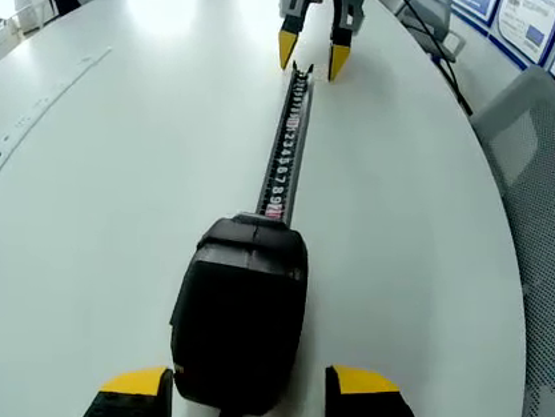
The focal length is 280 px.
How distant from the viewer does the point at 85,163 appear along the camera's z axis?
0.714 ft

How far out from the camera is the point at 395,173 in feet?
0.801

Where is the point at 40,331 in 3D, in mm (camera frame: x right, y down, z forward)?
(-166, 81, 130)

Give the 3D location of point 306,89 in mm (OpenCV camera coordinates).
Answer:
(33, -130, 288)

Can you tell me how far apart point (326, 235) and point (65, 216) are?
21.0 cm

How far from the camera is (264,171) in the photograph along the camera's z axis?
0.226 meters

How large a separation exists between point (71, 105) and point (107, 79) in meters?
0.066

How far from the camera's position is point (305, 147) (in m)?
0.249

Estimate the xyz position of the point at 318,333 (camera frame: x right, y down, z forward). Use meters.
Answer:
(0.026, 0.076, 0.159)

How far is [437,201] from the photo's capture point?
0.763ft

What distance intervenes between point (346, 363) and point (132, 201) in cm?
19.2

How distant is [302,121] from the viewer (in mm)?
257

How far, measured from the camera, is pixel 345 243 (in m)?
0.197

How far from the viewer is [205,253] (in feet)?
0.275

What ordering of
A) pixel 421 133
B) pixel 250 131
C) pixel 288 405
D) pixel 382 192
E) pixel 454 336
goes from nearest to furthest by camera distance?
pixel 288 405
pixel 454 336
pixel 382 192
pixel 250 131
pixel 421 133

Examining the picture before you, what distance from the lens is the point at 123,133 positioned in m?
0.242

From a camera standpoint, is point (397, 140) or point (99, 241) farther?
point (397, 140)

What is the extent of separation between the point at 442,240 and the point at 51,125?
17.23 inches

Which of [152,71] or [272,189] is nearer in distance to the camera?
[272,189]

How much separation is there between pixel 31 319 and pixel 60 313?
31mm

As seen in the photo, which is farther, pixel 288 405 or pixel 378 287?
pixel 378 287

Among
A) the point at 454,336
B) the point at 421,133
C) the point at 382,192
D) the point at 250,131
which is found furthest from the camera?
the point at 421,133

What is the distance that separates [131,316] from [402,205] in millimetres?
223
